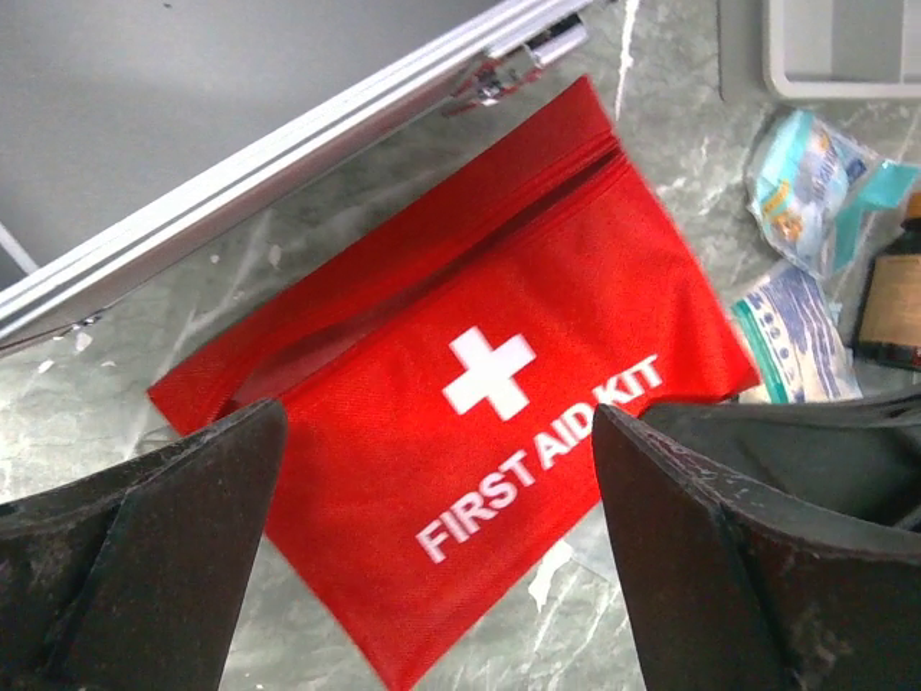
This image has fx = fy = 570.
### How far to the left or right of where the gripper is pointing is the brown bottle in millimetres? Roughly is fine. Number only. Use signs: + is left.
-232

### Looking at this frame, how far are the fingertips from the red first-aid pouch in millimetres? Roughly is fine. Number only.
53

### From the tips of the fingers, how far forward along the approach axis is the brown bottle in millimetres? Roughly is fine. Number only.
130

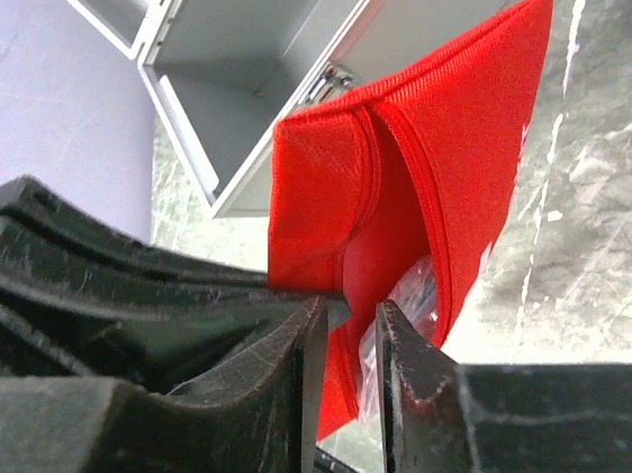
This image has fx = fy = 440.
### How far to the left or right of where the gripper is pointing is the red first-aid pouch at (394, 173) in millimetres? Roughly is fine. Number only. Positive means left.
-11

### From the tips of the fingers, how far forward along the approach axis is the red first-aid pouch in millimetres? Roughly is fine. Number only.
29

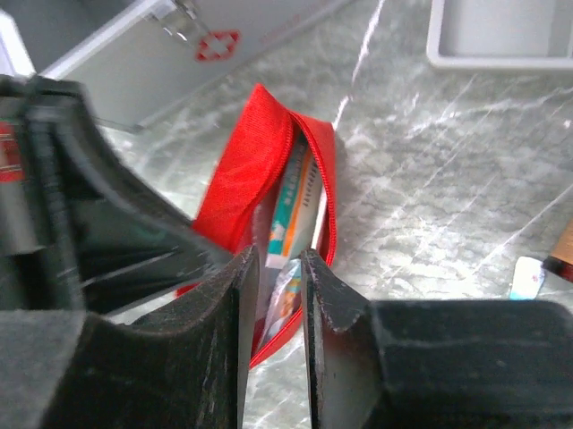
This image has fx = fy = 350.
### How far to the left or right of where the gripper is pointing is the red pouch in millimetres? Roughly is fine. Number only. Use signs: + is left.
+15

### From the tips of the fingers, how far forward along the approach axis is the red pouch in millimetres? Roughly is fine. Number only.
57

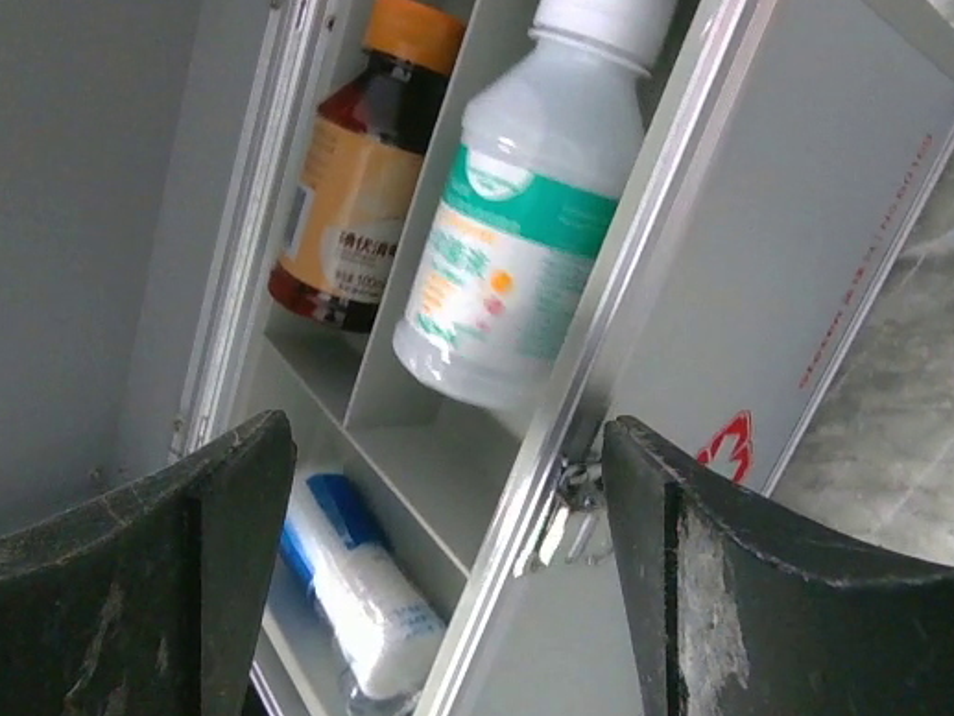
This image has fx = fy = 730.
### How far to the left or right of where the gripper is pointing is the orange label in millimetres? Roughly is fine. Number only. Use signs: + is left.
+34

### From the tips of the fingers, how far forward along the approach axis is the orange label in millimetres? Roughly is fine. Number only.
98

